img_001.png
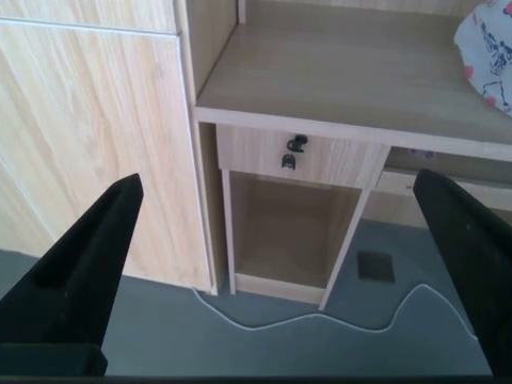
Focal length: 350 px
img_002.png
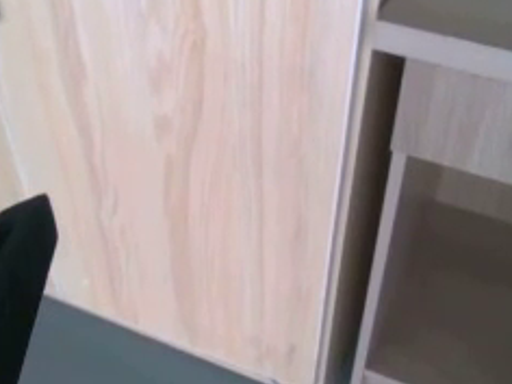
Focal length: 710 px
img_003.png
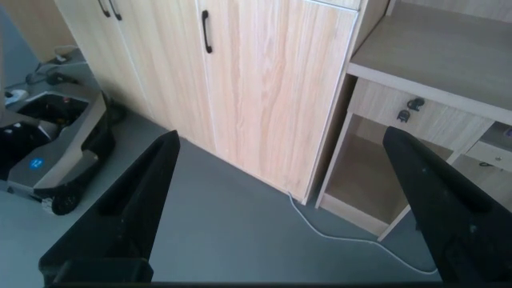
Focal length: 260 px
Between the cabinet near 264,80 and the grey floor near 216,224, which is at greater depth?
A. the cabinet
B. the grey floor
B
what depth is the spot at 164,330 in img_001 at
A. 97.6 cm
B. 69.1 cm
A
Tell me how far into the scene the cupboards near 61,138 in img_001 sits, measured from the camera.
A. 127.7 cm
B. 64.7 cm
B
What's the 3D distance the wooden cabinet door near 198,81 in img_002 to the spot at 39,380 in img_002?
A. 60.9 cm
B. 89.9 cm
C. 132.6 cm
A
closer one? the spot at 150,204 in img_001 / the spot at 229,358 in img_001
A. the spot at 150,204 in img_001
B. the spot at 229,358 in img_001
A
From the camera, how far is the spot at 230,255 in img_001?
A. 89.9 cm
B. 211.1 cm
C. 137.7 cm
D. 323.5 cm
A
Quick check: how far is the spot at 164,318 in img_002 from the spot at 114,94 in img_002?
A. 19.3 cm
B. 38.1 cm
B
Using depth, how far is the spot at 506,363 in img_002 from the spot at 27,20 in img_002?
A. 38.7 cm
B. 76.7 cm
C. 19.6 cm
B
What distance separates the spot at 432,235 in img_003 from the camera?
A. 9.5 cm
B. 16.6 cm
A
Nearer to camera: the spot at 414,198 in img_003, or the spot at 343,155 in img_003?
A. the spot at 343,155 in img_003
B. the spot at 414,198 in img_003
B
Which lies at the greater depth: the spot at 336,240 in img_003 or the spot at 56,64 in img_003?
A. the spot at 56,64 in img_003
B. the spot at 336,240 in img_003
A
